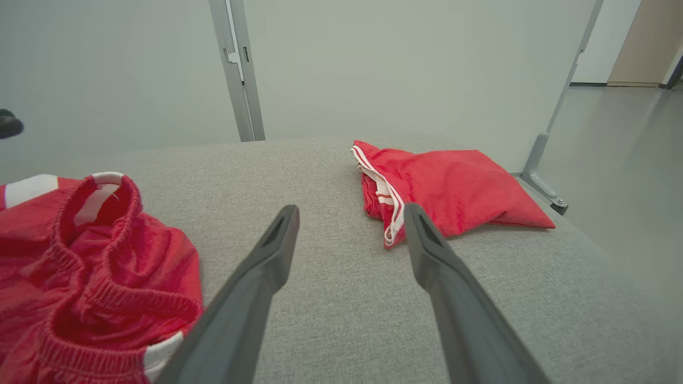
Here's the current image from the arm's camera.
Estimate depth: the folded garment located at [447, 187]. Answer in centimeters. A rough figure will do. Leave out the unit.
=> 30
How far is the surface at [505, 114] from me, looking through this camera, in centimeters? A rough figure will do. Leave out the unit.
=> 86
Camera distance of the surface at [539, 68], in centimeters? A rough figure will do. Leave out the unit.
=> 79
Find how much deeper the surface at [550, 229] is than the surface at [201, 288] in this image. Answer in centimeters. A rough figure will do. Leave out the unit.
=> 8
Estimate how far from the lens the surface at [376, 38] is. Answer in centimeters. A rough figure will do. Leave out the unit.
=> 66
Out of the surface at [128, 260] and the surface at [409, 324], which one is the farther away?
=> surface at [409, 324]
